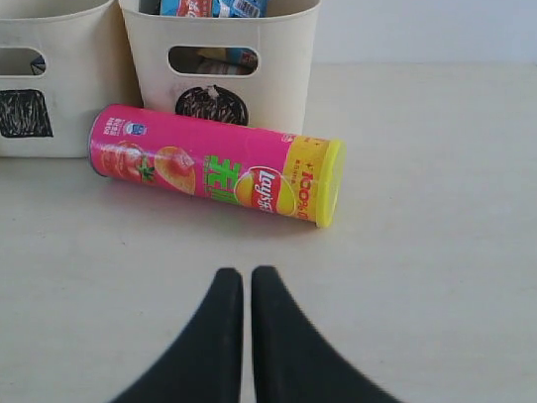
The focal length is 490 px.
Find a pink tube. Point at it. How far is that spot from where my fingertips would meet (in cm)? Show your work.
Where the fingertips would meet: at (248, 299), depth ~ 12.0 cm
Pink tube: at (214, 163), depth ~ 38.4 cm
Forward = object depth - fingertip depth = 38.4 - 12.0 = 26.4 cm
Right of the fingertips ~ -2.8 cm
Down from the fingertips ~ -3.7 cm
Distance = sqrt(forward**2 + right**2 + down**2) = sqrt(26.4**2 + (-2.8)**2 + (-3.7)**2) = 26.8 cm
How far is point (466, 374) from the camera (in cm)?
29.3
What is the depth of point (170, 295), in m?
0.343
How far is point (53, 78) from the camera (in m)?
0.419
